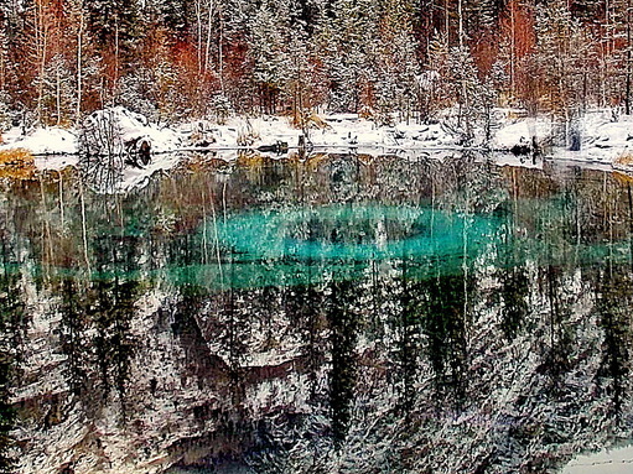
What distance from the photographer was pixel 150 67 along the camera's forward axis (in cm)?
5484

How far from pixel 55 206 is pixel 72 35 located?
1115 inches

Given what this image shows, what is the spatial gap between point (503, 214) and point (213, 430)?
15867mm

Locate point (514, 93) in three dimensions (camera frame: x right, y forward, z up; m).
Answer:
(13.71, 55.86, 9.90)

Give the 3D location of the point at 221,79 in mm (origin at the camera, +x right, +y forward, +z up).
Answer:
(-6480, 55934, 10750)

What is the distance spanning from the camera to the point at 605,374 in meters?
12.1

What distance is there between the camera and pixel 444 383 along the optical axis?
11800mm

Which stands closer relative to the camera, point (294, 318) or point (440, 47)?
point (294, 318)

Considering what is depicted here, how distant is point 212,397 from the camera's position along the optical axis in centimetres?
1167

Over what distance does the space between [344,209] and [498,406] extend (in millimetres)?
15386

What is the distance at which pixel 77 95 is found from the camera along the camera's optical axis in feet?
162

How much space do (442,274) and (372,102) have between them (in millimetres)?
38000

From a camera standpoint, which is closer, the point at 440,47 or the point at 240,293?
the point at 240,293

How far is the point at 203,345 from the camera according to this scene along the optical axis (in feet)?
44.8

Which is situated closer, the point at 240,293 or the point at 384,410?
the point at 384,410

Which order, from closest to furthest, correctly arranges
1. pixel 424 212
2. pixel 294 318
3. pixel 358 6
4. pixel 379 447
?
pixel 379 447 < pixel 294 318 < pixel 424 212 < pixel 358 6

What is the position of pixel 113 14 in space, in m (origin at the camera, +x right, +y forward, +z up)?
(-14.71, 59.20, 16.17)

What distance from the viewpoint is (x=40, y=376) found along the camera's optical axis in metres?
12.4

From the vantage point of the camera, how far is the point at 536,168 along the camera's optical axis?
36191 millimetres

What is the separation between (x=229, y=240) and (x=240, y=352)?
8.74 meters

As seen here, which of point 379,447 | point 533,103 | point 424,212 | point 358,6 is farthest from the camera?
point 358,6

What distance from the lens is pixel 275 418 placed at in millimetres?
10997

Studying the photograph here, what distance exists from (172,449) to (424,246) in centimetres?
1154
